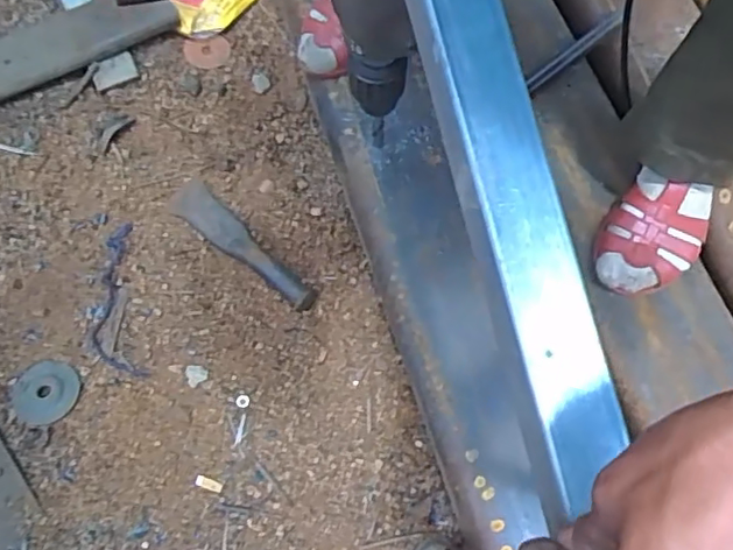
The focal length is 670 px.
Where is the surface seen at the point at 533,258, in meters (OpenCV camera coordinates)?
(0.079, -0.008, 0.319)

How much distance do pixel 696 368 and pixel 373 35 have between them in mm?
448

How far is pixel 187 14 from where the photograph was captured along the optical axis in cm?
92.9

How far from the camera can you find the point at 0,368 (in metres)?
0.782

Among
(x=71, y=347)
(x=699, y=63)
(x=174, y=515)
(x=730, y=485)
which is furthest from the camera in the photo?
(x=71, y=347)

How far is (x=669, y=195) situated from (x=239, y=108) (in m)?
0.551

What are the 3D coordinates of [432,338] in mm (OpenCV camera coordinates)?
(67, 65, 679)

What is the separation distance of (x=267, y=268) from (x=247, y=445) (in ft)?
0.667

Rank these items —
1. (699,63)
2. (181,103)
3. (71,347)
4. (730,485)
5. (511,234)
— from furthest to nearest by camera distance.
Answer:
(181,103), (71,347), (699,63), (511,234), (730,485)

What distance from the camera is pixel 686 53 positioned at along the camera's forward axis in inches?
22.02

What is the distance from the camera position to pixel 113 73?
90.7 cm

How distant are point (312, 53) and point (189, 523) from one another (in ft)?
1.778

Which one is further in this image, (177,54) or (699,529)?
(177,54)

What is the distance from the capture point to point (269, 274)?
78.8 centimetres

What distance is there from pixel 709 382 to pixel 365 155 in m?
0.430

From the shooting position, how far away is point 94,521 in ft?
2.314

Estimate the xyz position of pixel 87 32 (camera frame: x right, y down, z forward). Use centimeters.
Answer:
(-37.4, -32.6, 91.9)

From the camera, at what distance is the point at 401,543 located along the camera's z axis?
701mm

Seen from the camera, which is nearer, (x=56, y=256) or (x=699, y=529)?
(x=699, y=529)

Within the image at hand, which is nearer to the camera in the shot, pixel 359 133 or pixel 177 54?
pixel 359 133

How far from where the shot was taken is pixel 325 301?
2.630 feet

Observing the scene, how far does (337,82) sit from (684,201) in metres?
0.405

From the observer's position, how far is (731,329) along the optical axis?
68.2 cm
